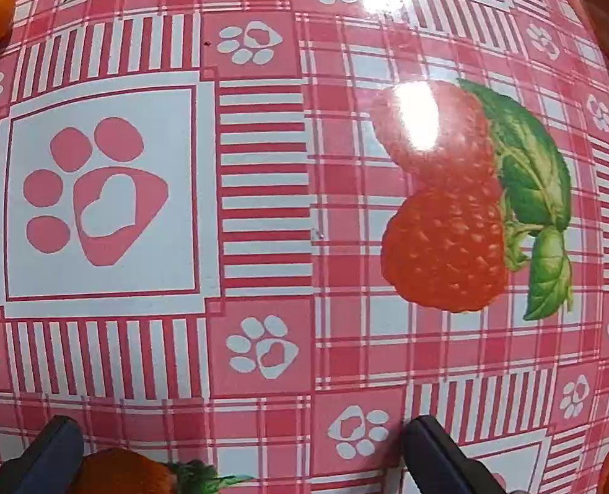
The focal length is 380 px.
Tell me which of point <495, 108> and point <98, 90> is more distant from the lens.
Point <495, 108>.

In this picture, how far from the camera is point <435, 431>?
Around 9.4 cm.

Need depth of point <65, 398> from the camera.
Around 9.3 cm.

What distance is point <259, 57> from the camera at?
Around 11.1 cm.

